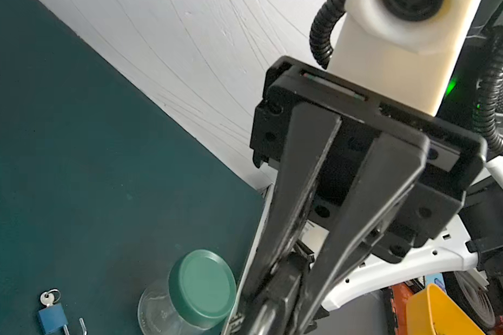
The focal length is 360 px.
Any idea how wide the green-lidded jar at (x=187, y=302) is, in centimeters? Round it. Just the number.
7
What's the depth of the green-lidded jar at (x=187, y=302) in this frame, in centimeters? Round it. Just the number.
39
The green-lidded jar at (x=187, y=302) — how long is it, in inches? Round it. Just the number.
5
